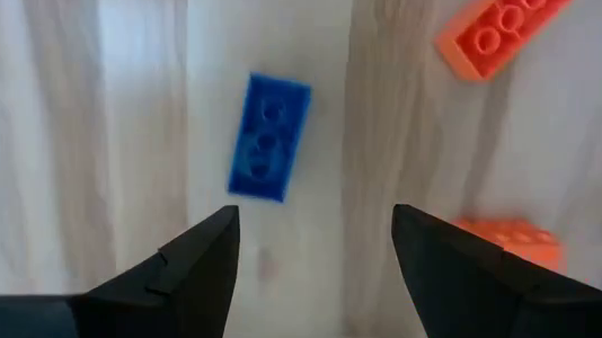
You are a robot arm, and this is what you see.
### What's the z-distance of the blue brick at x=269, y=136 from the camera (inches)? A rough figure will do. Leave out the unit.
7

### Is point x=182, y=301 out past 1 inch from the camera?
yes

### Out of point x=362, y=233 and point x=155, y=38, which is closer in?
point x=155, y=38

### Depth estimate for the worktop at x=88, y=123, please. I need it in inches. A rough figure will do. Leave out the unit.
7

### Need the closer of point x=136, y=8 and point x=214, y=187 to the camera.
point x=136, y=8

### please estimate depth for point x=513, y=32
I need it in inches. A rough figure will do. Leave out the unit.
8

